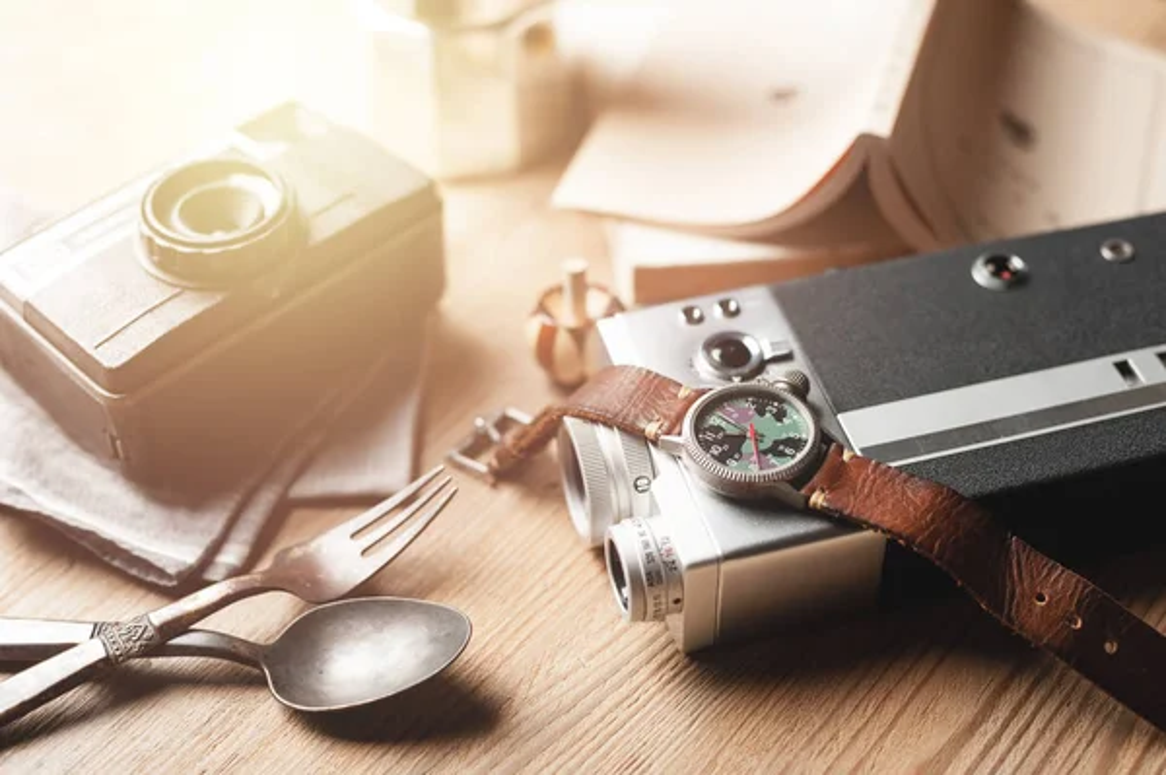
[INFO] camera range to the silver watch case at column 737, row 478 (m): 0.63
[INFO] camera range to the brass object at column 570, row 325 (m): 0.73
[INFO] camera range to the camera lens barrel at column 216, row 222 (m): 0.71
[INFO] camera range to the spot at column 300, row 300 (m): 0.70
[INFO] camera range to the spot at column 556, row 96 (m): 0.82
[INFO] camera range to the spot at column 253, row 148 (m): 0.73
